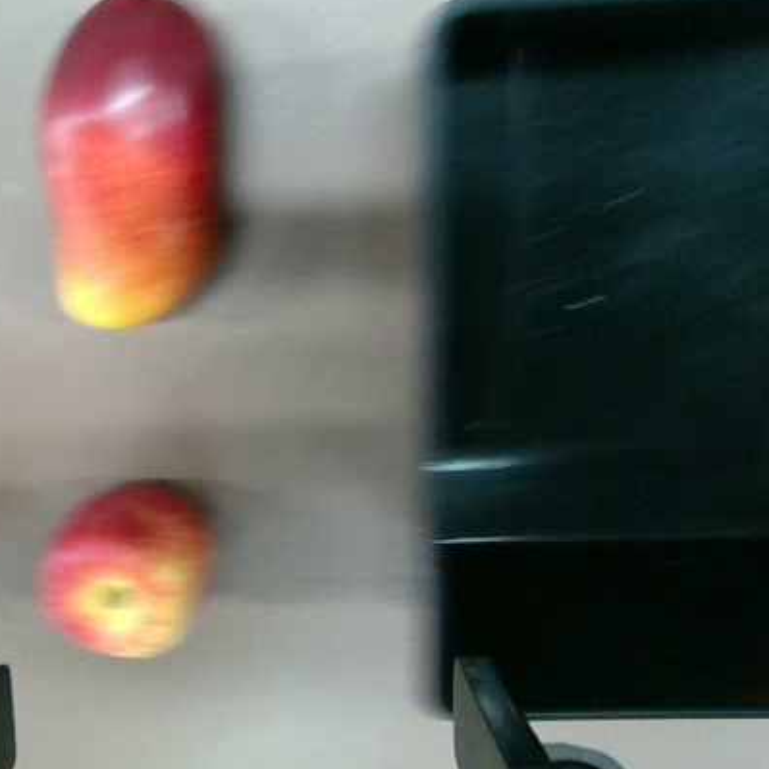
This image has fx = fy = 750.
Input: Guess how far the yellow-patched apple is from the lens.
A. 21 in
B. 4 in
C. 7 in
D. 12 in
Output: D.
Input: How wide does the hand have to open to take the yellow-patched apple?
A. 3 in
B. 1 in
Output: A.
